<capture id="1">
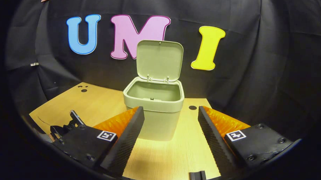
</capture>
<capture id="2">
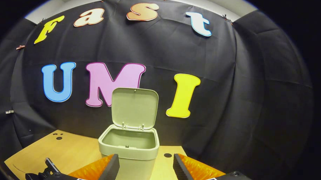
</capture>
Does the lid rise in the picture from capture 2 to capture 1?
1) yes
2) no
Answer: 1) yes
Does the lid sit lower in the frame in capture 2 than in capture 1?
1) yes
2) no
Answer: 1) yes
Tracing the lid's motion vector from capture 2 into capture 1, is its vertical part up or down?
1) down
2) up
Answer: 2) up
